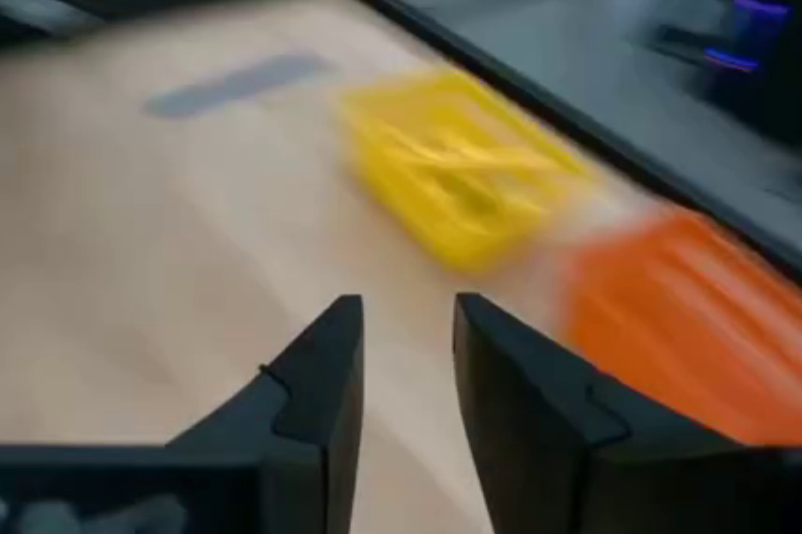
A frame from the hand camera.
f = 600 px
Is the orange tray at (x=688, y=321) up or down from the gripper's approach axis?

down

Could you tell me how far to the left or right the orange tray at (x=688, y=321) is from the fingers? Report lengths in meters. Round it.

right by 0.21 m

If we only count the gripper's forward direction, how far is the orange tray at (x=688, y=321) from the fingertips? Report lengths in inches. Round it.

9 in

